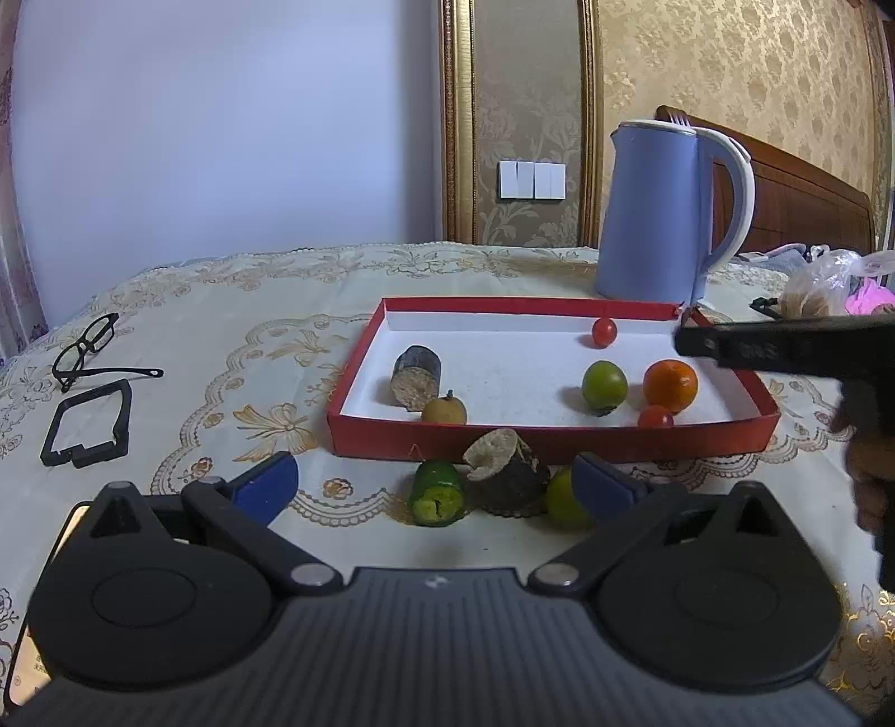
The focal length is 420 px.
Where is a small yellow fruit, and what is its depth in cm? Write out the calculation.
Pixel: (443, 410)
Endpoints: (424, 405), (465, 408)
Size in the image = sqrt((465 - 424)**2 + (408 - 405)**2) = 41 px
True size ~ 2.6 cm
Depth = focal length * true size / size in the image = 420 * 2.6 / 41 = 26.6 cm
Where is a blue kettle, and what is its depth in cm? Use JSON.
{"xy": [660, 210], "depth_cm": 40.9}
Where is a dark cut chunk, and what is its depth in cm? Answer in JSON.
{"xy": [417, 375], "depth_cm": 29.0}
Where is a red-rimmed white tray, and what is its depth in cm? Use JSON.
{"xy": [560, 437], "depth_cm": 23.0}
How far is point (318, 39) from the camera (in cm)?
74.9
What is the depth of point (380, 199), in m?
0.968
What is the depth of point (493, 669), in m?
0.042
